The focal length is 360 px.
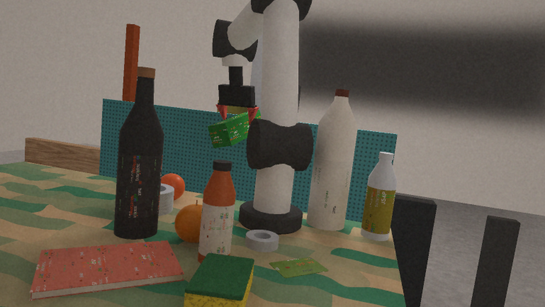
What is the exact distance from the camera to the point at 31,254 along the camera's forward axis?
548 mm

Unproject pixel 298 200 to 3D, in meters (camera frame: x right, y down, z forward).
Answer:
(0.093, 0.165, 1.280)

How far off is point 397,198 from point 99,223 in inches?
60.22

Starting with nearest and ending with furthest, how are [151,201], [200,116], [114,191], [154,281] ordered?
[154,281] → [151,201] → [114,191] → [200,116]

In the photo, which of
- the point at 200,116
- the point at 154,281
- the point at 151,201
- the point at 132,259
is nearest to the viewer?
the point at 154,281

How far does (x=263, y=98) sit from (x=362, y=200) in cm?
62.1

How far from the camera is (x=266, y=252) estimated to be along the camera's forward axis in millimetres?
647

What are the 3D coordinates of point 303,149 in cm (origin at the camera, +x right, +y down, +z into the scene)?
(6.4, -0.7, 74.2)

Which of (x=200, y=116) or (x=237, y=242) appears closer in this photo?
(x=237, y=242)

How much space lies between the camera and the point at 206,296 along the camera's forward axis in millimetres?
428

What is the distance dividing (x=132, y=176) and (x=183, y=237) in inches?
5.44

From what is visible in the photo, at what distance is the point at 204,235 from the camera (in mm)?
568

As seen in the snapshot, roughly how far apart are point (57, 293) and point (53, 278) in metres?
0.03

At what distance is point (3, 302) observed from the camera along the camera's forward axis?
426 mm

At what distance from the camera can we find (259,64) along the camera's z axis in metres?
2.35

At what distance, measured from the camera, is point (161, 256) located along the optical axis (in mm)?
563

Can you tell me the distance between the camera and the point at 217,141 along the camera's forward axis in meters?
1.08

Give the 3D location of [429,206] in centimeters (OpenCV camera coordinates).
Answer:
(79.8, 26.9, 182.6)

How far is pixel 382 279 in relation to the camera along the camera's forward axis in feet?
1.93

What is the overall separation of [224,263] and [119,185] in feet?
0.84

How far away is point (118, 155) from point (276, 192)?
312mm

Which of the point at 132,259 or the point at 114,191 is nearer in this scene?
the point at 132,259

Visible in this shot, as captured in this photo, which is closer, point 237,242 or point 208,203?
point 208,203
